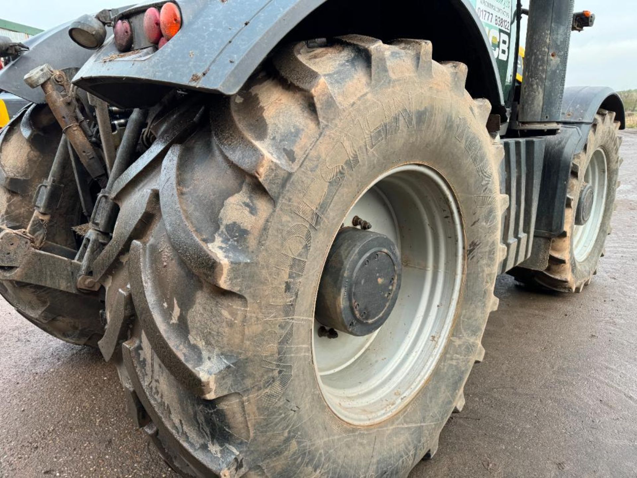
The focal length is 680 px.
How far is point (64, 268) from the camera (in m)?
3.005
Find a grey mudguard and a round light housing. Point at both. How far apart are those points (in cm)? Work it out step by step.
Grey mudguard: at (590, 104), depth ≈ 484.2 cm
Round light housing: at (88, 32), depth ≈ 275.7 cm
Gap in the image plane ≈ 287.9 cm
Depth gap = 484.2 - 275.7 = 208.5 cm
Distance = √(gap in the image plane² + depth gap²) = √(287.9² + 208.5²) = 355.5 cm
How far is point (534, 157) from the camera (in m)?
4.089
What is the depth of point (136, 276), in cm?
235.2
